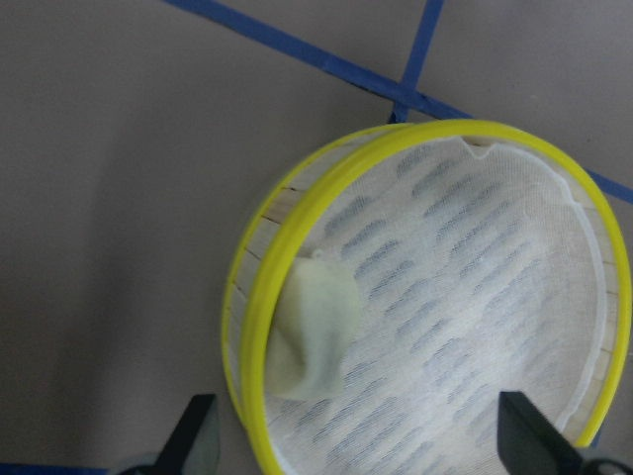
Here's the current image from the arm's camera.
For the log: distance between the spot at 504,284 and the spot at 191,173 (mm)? 183
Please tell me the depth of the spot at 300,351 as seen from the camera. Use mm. 208
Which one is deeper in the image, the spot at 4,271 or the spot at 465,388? spot at 465,388
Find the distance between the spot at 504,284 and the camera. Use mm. 263
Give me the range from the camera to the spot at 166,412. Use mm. 235
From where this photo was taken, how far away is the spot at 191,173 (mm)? 224
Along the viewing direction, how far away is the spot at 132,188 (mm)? 216
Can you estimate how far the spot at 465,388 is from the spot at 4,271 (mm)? 244
